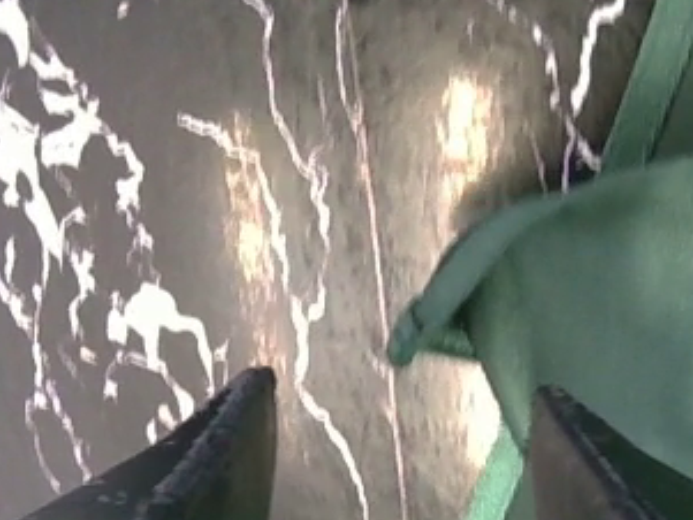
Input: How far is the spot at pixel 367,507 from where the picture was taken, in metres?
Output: 0.216 metres
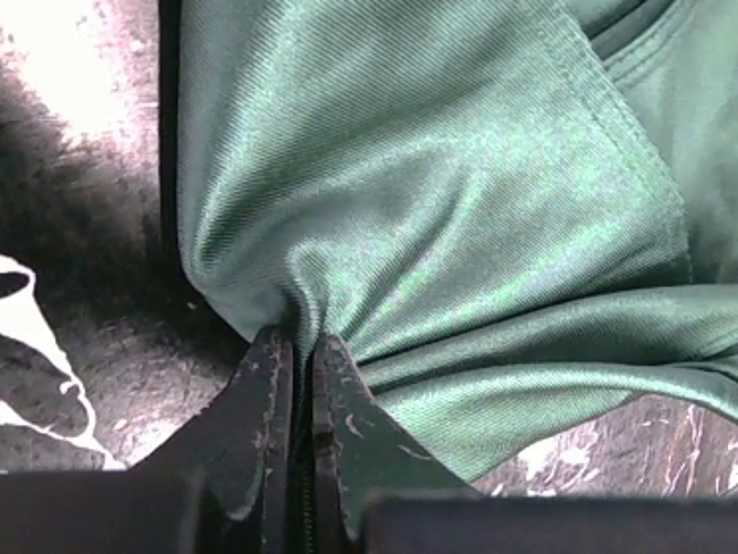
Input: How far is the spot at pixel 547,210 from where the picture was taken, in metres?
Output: 0.180 metres
